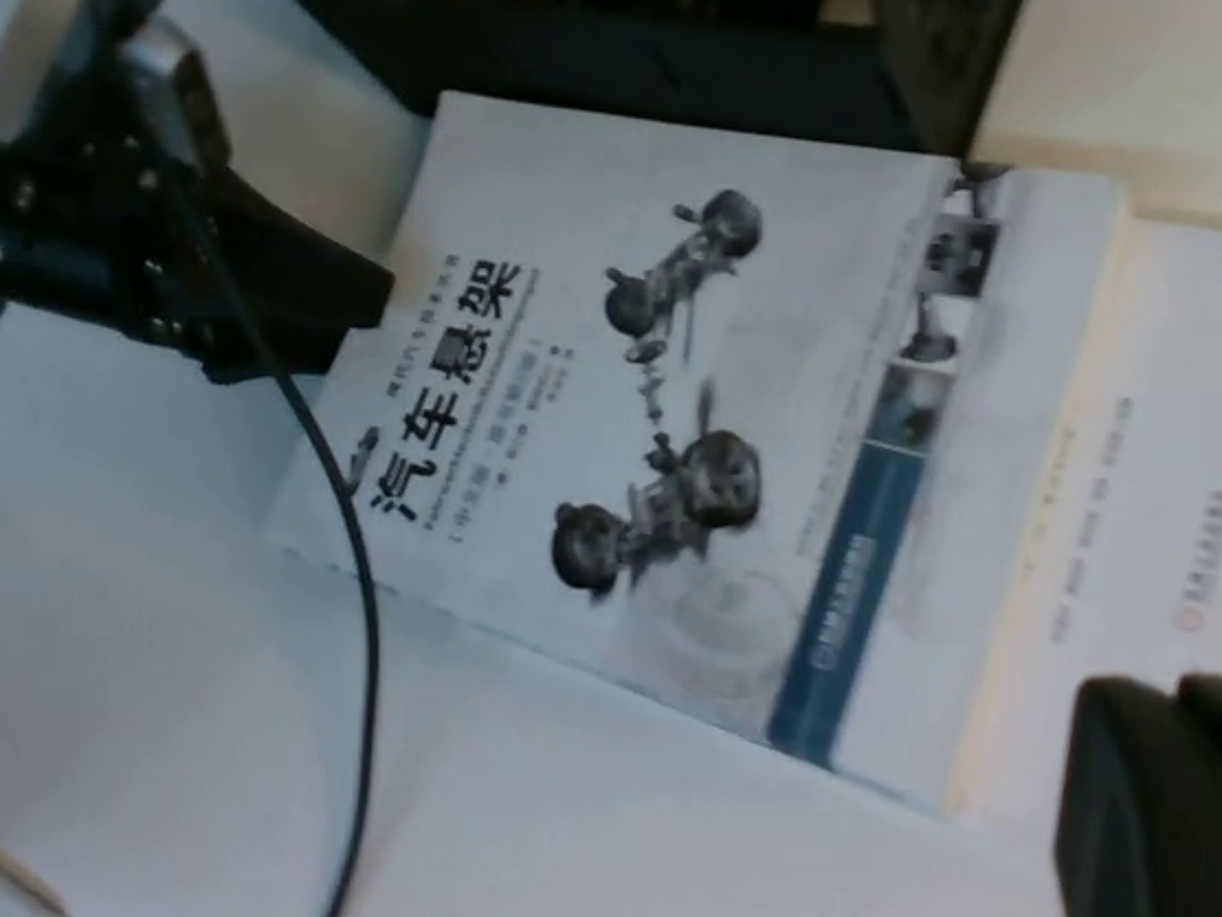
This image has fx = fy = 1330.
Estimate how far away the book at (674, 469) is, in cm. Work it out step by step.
True span: about 19.3 cm
Opposite edges: (604, 675), (788, 140)
Apparent span = sqrt((788 - 604)^2 + (675 - 140)^2) = 566 px
Distance = focal length * true span / apparent span = 1330 * 19.3 / 566 = 45.4 cm
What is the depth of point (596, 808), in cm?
43.3
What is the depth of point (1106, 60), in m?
0.452
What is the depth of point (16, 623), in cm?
58.1
